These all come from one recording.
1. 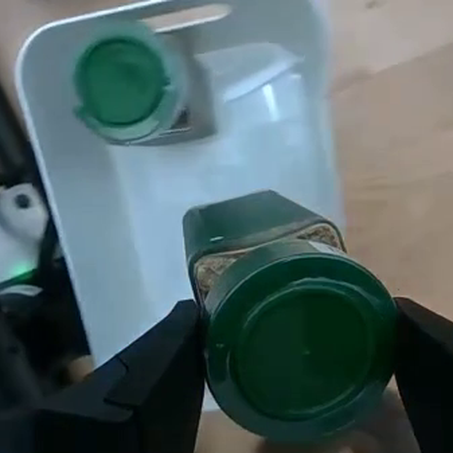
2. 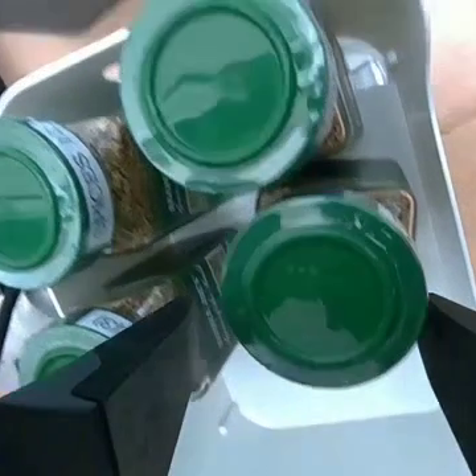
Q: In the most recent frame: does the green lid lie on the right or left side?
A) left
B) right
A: B
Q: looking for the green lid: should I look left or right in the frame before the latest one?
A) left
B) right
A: B
